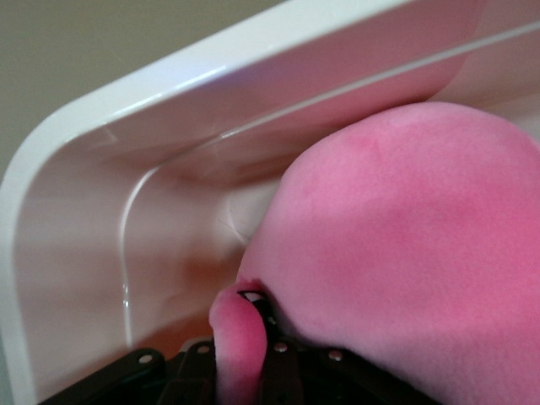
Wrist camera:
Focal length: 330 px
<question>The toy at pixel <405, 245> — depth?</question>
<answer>4.2 inches.</answer>
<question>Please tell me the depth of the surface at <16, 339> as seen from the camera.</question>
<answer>4.5 inches.</answer>
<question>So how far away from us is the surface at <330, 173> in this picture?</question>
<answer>4.9 inches.</answer>
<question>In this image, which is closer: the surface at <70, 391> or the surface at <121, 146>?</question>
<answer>The surface at <70, 391>.</answer>
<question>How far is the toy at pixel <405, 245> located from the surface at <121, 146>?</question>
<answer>4.1 inches.</answer>
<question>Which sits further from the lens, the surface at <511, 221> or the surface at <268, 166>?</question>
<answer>The surface at <268, 166>.</answer>
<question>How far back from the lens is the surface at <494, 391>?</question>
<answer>3.3 inches.</answer>
